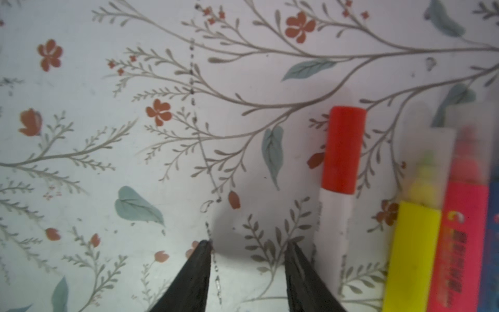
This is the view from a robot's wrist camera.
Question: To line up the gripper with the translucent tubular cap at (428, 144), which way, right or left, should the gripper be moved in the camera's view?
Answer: right

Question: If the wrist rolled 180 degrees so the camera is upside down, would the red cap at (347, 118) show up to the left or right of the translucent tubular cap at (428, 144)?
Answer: right

